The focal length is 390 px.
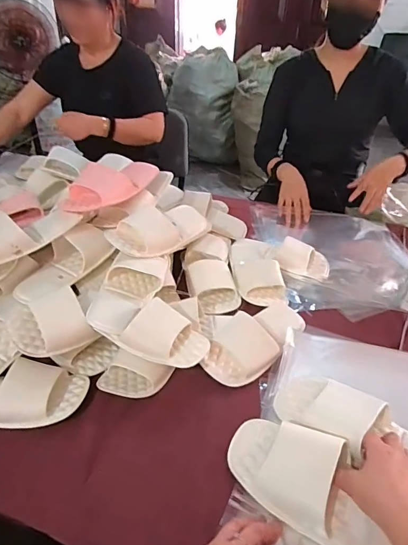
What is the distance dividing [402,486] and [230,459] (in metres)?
0.209

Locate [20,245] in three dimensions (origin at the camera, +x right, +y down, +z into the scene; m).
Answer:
(-0.319, -0.048, 0.675)

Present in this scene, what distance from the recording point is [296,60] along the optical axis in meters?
1.262

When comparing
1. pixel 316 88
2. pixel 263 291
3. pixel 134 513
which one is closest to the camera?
pixel 134 513

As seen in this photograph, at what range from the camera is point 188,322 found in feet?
2.150

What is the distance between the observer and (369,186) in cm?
110.8

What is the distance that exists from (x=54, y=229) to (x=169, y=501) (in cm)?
49.9

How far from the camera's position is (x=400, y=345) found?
0.728m

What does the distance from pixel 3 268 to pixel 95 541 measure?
0.464 metres

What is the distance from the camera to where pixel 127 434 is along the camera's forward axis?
577mm

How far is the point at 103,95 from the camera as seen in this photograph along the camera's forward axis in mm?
1445

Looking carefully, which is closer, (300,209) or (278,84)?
(300,209)

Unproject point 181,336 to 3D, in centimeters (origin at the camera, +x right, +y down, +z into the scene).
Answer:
(-3.7, 10.7, 65.4)

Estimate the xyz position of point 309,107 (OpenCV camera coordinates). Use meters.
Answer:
(0.358, -0.561, 1.318)

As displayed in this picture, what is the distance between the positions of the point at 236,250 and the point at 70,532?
0.677m

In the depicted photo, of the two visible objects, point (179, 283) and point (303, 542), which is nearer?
point (303, 542)

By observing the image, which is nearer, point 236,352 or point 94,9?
point 236,352

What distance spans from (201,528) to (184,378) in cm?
20.9

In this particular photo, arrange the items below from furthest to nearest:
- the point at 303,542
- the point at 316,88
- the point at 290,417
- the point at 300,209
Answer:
the point at 316,88 → the point at 300,209 → the point at 290,417 → the point at 303,542

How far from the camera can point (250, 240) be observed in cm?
104.1

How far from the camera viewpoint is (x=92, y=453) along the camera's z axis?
555 mm

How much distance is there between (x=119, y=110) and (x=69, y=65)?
0.243 metres

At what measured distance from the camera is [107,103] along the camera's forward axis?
4.684 ft
